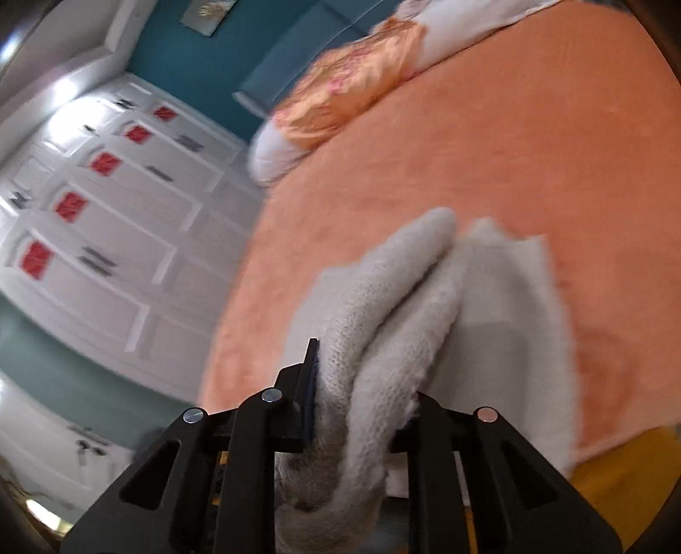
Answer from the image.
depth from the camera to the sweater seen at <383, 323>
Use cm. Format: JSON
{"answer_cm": 10.8}
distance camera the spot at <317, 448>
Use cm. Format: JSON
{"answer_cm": 7.4}
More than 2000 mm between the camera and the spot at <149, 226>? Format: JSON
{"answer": false}
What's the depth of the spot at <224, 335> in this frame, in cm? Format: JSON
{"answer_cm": 71.4}
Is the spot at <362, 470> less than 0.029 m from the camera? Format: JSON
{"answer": false}
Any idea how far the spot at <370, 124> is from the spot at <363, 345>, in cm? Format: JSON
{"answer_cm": 77.6}
